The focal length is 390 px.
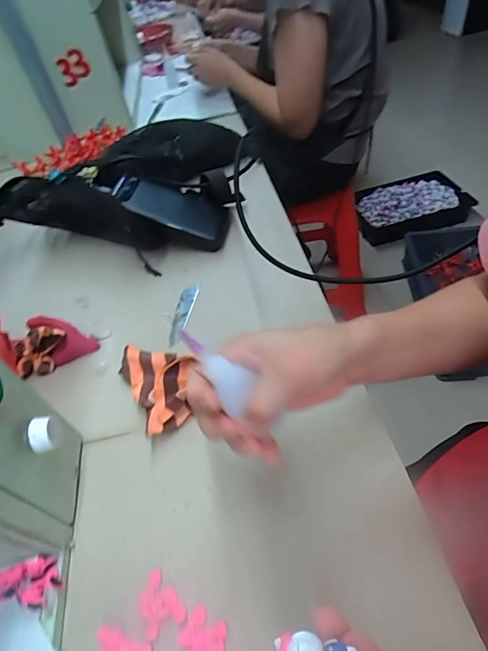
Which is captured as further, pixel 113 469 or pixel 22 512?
pixel 113 469

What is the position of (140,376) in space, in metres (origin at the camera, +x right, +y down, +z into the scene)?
(-0.108, 0.055, 0.406)

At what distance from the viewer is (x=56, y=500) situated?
0.977 ft

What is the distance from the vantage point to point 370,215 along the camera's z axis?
1.68m

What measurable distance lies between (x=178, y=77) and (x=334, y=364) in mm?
1184

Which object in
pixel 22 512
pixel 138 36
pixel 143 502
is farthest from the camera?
pixel 138 36

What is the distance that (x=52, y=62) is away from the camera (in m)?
0.78

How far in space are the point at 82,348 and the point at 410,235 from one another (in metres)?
1.46

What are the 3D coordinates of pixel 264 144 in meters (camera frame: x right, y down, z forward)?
(0.046, -0.389, 0.885)

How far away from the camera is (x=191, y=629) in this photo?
24.5 centimetres

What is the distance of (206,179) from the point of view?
0.55m

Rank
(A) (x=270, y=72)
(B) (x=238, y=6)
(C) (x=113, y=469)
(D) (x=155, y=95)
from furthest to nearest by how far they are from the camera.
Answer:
1. (B) (x=238, y=6)
2. (D) (x=155, y=95)
3. (A) (x=270, y=72)
4. (C) (x=113, y=469)

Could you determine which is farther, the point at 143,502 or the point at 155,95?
the point at 155,95

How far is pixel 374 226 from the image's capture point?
5.436 feet

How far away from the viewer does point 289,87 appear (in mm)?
879

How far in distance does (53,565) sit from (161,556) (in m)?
0.08

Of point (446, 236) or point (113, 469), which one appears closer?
point (113, 469)

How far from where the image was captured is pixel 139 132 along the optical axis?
0.68 metres

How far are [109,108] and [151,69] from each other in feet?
1.39

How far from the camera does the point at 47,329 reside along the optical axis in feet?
1.41

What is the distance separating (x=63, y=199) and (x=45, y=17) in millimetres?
451

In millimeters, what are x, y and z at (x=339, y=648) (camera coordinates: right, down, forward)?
(42, 141, 159)

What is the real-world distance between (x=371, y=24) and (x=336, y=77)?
0.11 m
